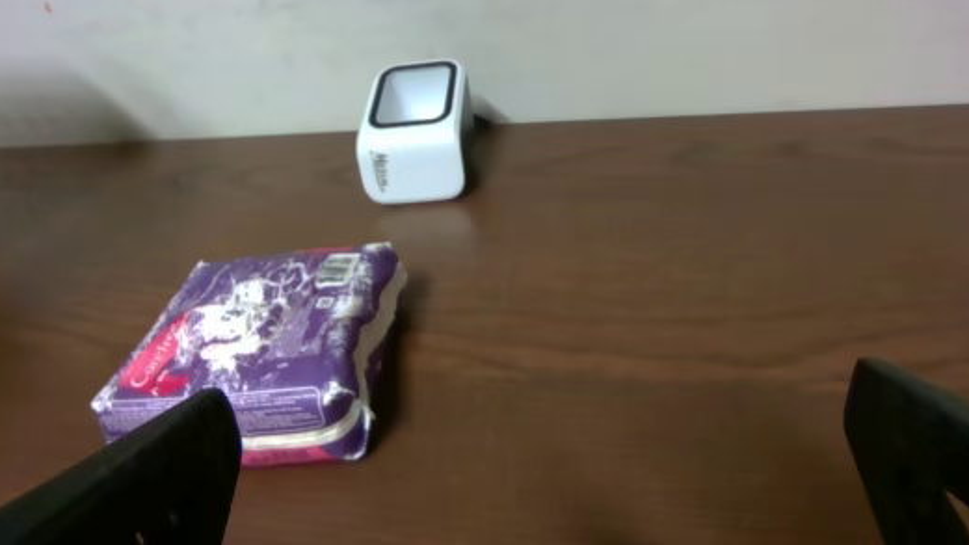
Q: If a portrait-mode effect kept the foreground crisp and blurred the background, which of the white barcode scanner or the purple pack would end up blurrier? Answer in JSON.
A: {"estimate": "the white barcode scanner"}
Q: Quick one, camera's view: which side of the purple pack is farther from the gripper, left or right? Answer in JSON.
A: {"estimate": "left"}
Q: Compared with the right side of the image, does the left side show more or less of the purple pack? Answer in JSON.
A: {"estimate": "more"}
